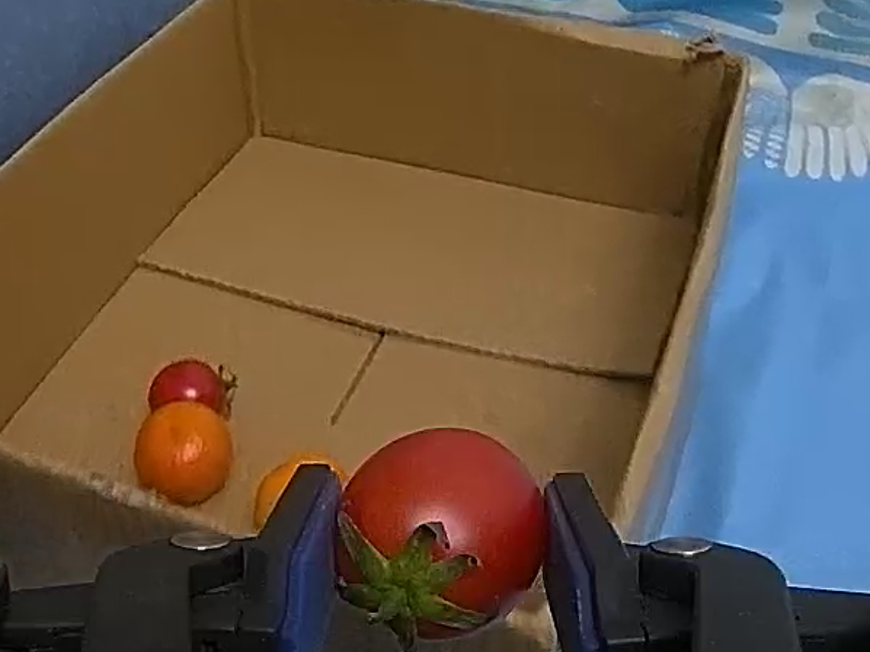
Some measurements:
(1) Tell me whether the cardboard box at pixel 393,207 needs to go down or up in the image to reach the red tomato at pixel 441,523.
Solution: down
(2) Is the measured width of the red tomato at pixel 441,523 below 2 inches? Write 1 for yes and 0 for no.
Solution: 1
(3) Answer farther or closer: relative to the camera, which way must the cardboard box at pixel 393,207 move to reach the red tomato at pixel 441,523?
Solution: closer
